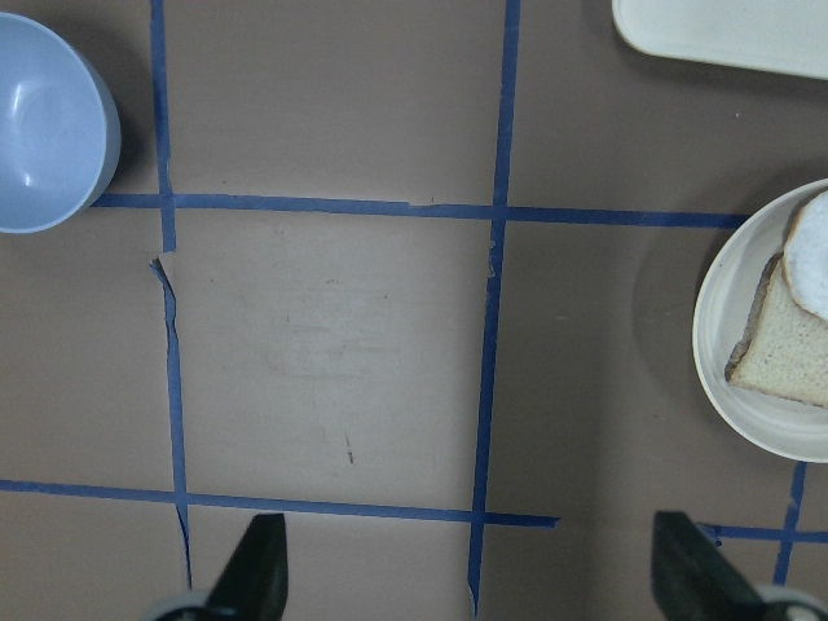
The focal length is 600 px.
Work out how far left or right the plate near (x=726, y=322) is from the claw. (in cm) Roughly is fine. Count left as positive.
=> -20
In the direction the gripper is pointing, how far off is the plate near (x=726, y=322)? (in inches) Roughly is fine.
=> 11
